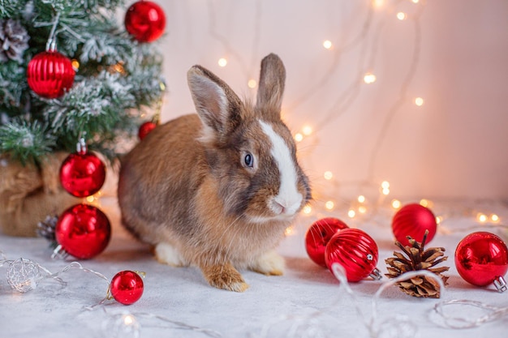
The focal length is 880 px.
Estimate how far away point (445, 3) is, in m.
1.180
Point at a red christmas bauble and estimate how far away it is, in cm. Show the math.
Pixel: (83, 231)
Edges: (57, 222), (109, 240)
Apparent span = √((109 − 57)² + (240 − 222)²) = 55 px
Real span ≈ 5.9 cm
Depth = focal length × real span / apparent span = 880 × 5.9 / 55 = 94.4 cm
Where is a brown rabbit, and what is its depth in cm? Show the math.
Pixel: (217, 181)
Edges: (187, 265), (269, 54)
Apparent span = √((269 − 187)² + (265 − 54)²) = 226 px
Real span ≈ 22.7 cm
Depth = focal length × real span / apparent span = 880 × 22.7 / 226 = 88.4 cm
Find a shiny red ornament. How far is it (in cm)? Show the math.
Pixel: (482, 259)
Edges: (466, 236), (503, 290)
Apparent span = √((503 − 466)² + (290 − 236)²) = 65 px
Real span ≈ 6.4 cm
Depth = focal length × real span / apparent span = 880 × 6.4 / 65 = 86.6 cm
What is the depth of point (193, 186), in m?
0.893
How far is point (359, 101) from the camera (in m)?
1.226
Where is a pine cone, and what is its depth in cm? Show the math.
Pixel: (418, 264)
Edges: (396, 241), (439, 296)
Apparent span = √((439 − 396)² + (296 − 241)²) = 70 px
Real span ≈ 6.7 cm
Depth = focal length × real span / apparent span = 880 × 6.7 / 70 = 84.2 cm
